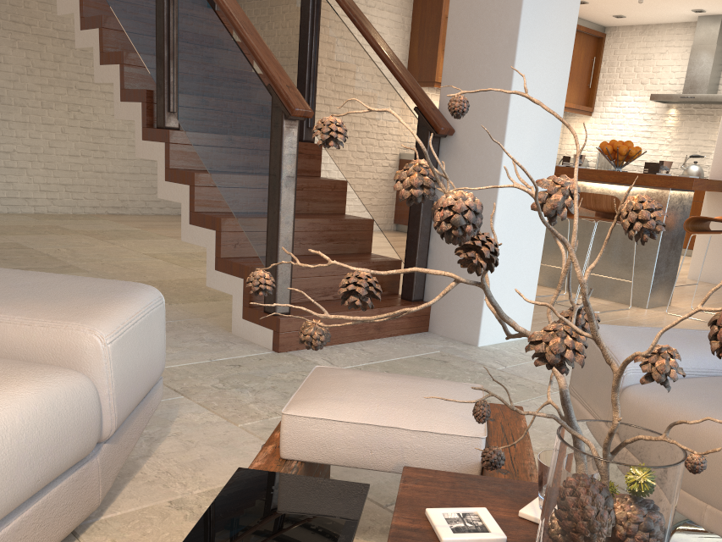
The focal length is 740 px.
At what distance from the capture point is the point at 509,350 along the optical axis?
3737 millimetres

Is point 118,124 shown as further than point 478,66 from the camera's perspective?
Yes

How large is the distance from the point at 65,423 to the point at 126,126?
7.51m

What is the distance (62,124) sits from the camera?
8011mm

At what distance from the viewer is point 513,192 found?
372 cm

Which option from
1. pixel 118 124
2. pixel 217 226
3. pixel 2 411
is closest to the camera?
pixel 2 411

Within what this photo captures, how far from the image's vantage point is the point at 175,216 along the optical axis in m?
8.85

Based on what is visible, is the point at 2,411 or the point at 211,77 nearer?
the point at 2,411

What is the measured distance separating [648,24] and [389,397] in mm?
10180

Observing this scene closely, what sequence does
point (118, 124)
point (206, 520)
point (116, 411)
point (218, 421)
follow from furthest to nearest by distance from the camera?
point (118, 124)
point (218, 421)
point (116, 411)
point (206, 520)

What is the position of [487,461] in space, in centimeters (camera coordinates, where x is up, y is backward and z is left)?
(-20, -75, -13)

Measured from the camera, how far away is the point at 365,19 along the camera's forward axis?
4.23m

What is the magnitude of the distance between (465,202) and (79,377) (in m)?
1.24

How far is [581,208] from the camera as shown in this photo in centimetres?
565

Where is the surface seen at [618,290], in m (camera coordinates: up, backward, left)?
(-0.14, -5.43, -1.89)

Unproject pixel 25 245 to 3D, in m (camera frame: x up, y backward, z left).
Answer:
(0.18, -5.82, 2.56)

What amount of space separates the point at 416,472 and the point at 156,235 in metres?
6.21

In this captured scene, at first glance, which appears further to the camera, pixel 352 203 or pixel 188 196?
pixel 352 203

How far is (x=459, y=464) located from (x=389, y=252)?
5848mm

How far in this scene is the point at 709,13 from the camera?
936 centimetres

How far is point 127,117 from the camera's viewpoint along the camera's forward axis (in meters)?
4.26

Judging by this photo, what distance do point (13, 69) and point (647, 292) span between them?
6258mm

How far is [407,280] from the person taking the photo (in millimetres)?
3976
